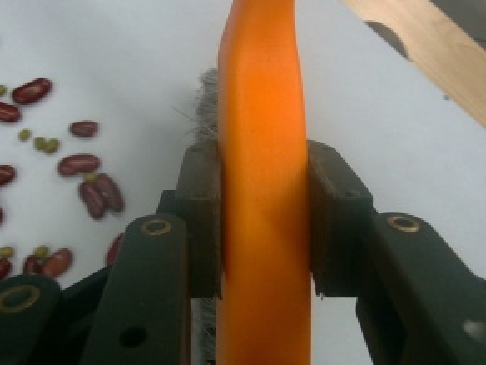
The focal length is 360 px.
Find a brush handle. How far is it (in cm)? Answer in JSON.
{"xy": [263, 304], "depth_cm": 7.8}
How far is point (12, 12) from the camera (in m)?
0.162
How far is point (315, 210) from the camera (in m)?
0.079
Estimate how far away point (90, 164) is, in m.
0.153
